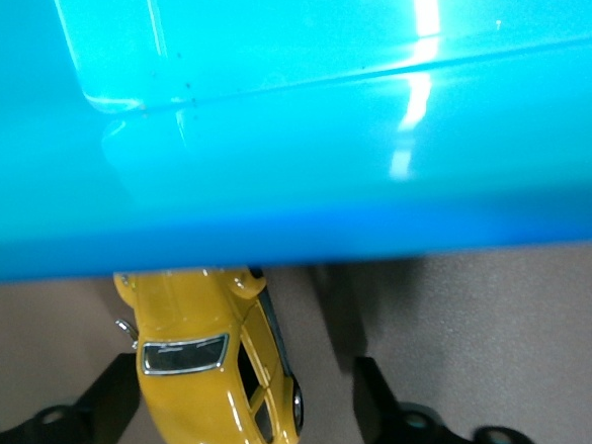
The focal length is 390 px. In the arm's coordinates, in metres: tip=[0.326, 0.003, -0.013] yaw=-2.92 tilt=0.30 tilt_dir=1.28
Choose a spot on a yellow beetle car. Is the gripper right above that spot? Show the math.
Yellow beetle car: pixel (213, 374)
Spot straight below the gripper: (246, 381)
Offset right in the image: about -0.002 m
Offset up in the image: about 0.032 m
Image right, in the arm's axes = (cos(yaw), sin(yaw)) = (cos(-2.92), sin(-2.92)) = (-0.976, -0.220)
Image up, in the arm's axes = (-sin(yaw), cos(yaw)) = (0.220, -0.976)
Move = offset right * image right + offset up * image up = -0.002 * (-0.976, -0.220) + 0.032 * (0.220, -0.976) = (0.009, -0.031) m
Target = tip + move = (0.326, 0.003) + (0.009, -0.031) = (0.335, -0.028) m
Distance to move = sqrt(0.009^2 + (-0.031)^2) = 0.032 m
Lined up (within 0.02 m)? 0.032 >= 0.02, so no
